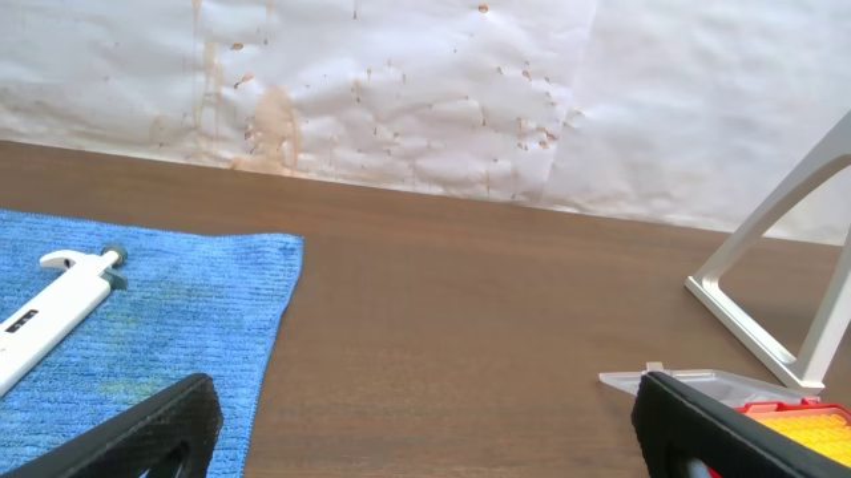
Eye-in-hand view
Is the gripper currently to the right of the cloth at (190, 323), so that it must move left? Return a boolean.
true
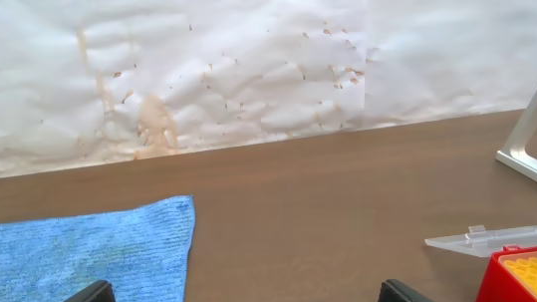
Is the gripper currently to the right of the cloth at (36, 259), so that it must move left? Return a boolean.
true
